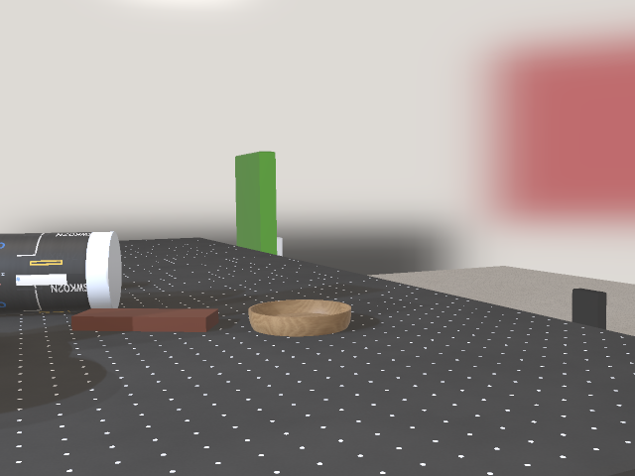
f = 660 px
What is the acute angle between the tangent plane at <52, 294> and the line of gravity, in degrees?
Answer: 24 deg
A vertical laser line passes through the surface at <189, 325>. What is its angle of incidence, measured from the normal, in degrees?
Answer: 90 deg
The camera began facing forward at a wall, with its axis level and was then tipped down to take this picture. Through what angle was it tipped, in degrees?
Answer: 4 deg
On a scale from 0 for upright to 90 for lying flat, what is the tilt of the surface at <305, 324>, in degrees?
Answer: 6 deg
